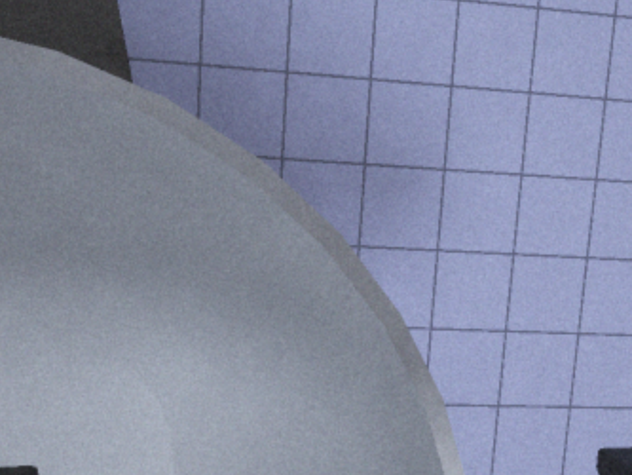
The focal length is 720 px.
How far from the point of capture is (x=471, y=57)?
0.549ft

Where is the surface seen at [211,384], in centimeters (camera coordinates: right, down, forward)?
(-2.3, 3.3, 15.8)

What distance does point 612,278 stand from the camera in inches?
6.96

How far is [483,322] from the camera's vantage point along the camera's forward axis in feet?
0.570

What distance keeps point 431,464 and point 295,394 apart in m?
0.041

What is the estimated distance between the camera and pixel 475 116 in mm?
169

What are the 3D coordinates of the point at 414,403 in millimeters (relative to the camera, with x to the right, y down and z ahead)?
(15, 26, 109)

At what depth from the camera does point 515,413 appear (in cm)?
17.7

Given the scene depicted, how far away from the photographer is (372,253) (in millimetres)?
169

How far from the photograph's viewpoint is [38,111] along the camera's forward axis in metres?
0.112

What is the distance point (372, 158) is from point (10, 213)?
0.256ft

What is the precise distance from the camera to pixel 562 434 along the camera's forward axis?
0.588 feet

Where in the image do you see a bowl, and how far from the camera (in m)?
(130, 361), 0.159 m
